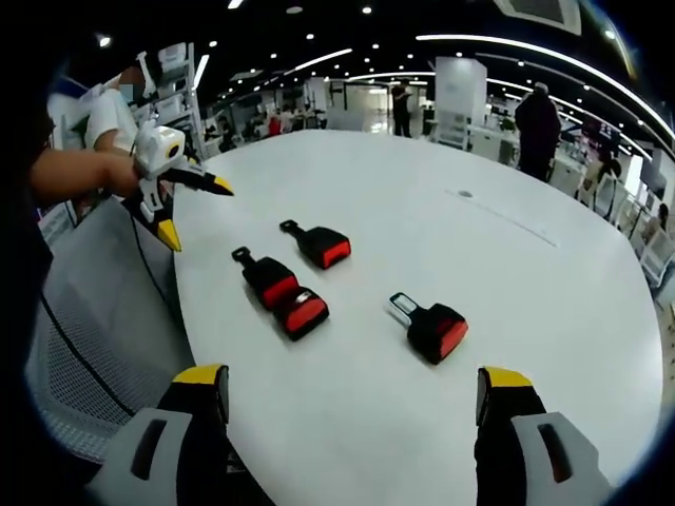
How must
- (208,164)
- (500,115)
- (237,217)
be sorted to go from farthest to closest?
(500,115) > (208,164) > (237,217)

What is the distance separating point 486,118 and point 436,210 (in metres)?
5.29

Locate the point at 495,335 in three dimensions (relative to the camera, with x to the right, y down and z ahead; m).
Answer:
(0.173, 0.085, 0.206)

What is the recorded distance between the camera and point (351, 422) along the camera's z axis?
15.8 cm

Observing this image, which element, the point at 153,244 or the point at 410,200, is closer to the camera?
the point at 153,244

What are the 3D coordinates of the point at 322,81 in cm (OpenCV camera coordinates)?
(-59.4, -477.7, 449.3)

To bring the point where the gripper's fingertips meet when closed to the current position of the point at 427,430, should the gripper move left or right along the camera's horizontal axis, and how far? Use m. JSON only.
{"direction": "right", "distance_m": 0.068}

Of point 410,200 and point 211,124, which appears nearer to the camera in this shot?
point 410,200

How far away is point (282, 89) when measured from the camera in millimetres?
4587

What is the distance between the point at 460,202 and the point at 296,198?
382 millimetres

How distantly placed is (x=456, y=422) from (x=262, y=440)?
173 millimetres

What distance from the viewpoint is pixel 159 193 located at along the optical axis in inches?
9.43

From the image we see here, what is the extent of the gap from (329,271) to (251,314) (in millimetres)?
119

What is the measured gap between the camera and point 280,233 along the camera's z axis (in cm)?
39.1

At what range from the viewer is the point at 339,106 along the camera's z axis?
14.861ft

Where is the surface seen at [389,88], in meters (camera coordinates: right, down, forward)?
(1.042, -4.036, 3.964)

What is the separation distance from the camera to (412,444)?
5.34 inches

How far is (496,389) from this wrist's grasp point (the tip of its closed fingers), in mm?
84

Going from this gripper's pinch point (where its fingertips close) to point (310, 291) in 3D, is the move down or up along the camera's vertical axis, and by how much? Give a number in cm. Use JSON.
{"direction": "up", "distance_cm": 3.0}

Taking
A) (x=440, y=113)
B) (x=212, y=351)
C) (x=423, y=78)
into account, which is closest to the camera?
(x=212, y=351)

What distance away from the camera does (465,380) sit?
175mm

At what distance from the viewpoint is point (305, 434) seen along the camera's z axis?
14.9 cm

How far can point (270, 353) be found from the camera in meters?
0.21

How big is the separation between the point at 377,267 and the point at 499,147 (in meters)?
3.19

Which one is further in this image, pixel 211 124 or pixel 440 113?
pixel 211 124

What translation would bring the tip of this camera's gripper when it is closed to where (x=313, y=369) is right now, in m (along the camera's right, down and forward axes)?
(-0.034, 0.043, 0.074)

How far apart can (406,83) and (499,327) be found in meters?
5.83
